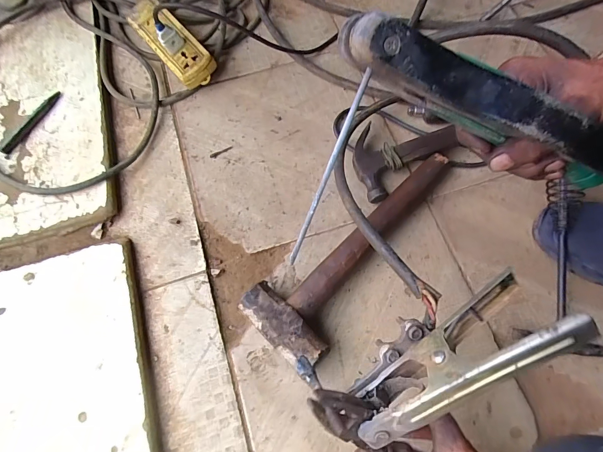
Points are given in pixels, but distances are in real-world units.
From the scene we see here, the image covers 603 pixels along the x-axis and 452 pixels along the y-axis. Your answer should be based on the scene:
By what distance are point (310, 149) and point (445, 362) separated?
34.1 cm

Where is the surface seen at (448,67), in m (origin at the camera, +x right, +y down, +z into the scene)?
(0.087, -0.093, 0.200)

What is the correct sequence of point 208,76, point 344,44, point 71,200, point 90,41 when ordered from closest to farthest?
1. point 344,44
2. point 71,200
3. point 208,76
4. point 90,41

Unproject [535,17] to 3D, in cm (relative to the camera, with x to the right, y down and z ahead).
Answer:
(39.4, -35.1, 57.2)

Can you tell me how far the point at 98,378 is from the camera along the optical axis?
385mm

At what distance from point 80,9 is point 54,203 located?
40.9 cm

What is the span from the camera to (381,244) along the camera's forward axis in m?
0.329

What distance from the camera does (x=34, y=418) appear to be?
371mm

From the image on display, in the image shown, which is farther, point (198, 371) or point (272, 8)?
point (272, 8)

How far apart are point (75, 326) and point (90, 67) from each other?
16.58 inches

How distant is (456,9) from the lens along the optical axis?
1.958 ft

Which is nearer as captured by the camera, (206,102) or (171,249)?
(171,249)

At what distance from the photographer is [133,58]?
58.1 centimetres

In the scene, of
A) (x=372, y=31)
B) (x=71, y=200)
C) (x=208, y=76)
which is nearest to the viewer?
(x=372, y=31)

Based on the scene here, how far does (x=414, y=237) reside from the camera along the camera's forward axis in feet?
1.438

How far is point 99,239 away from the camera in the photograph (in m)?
0.461

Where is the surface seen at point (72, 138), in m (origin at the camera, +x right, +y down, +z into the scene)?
(-0.343, -0.131, 0.509)

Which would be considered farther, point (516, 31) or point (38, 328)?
point (38, 328)

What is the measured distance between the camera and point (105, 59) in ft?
1.867

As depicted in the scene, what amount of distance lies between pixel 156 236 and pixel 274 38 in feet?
1.247

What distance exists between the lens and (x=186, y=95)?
0.540m

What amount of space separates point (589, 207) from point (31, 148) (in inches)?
29.96

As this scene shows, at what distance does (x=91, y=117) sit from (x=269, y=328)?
0.432 m
